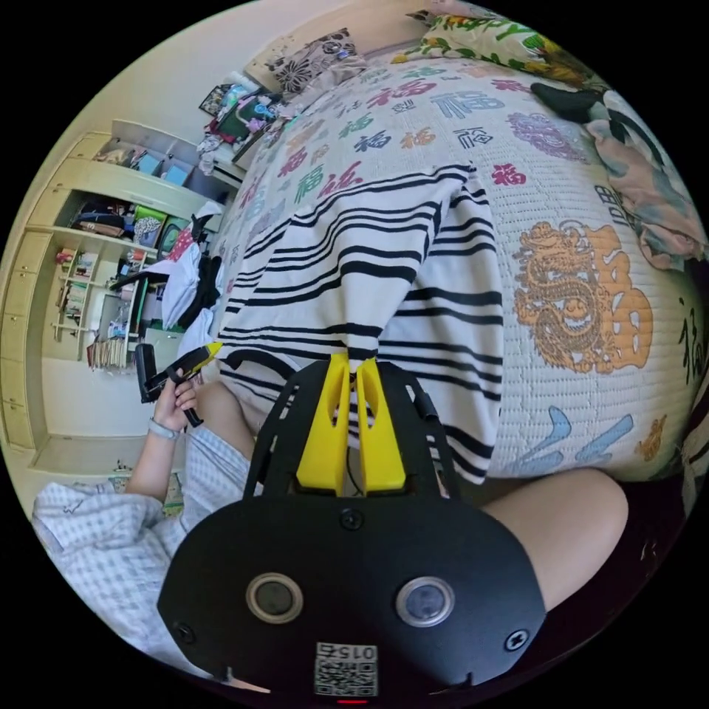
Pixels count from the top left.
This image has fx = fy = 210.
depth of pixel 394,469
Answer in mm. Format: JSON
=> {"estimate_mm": 62}
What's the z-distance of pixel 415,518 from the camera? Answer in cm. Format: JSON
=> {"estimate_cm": 4.4}
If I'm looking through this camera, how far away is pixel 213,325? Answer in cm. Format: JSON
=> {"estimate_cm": 63.5}
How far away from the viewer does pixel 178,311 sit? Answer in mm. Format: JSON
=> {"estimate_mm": 602}
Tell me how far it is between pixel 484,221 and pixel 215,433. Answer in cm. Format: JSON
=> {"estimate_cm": 65.7}
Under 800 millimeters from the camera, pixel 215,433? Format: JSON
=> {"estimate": true}
